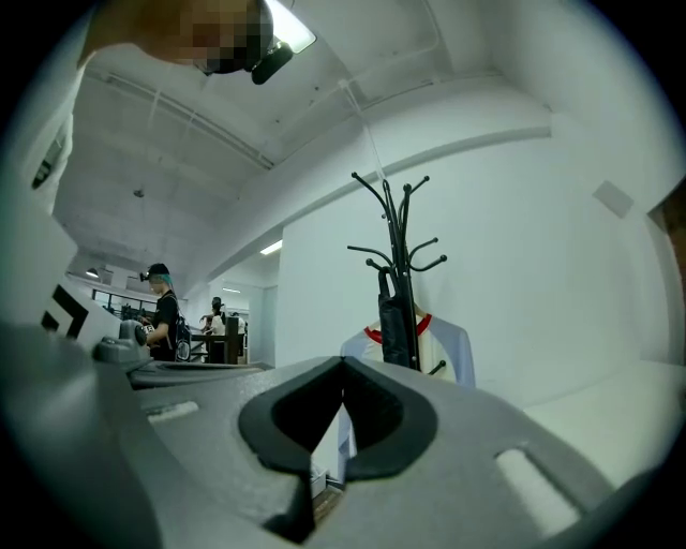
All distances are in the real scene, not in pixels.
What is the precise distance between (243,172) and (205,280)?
2961 millimetres

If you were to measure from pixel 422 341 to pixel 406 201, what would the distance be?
1.460 feet

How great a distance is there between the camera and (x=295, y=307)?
1220 mm

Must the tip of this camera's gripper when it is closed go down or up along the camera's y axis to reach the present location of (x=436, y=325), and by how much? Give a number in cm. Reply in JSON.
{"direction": "down", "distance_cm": 12.3}

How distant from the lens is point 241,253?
7.341ft

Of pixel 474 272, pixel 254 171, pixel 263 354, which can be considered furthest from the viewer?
pixel 263 354

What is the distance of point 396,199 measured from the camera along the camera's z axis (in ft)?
3.143

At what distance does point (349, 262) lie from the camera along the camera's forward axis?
1039 millimetres

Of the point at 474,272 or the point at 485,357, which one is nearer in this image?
the point at 485,357

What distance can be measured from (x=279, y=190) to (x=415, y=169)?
1.638 m

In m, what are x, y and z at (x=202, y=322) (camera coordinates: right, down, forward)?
(-3.503, 1.202, 3.158)

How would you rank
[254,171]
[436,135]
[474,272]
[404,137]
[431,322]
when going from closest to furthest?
[431,322], [474,272], [436,135], [404,137], [254,171]

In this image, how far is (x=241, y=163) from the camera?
90.32 inches

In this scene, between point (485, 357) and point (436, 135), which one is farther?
point (436, 135)

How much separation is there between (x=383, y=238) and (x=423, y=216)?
27.0 cm

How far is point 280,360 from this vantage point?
3.876 feet

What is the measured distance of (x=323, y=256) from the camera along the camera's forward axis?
3.888ft

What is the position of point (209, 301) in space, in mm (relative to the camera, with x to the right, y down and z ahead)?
(-3766, 793, 3746)

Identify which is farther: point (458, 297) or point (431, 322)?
point (458, 297)

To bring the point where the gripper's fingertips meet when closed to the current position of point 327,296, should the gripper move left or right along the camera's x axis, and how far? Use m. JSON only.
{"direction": "left", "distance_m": 0.103}

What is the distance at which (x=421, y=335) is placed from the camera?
0.499m

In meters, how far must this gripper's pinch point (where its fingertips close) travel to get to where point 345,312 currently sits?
0.876

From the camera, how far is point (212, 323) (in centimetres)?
256.8

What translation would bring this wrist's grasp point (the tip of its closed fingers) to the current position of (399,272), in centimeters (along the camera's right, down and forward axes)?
(17.8, -5.5, 37.8)

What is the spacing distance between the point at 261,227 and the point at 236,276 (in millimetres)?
3459

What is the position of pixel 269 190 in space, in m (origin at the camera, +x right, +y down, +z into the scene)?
(-1.056, -1.186, 2.038)

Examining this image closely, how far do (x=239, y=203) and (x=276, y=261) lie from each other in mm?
2094
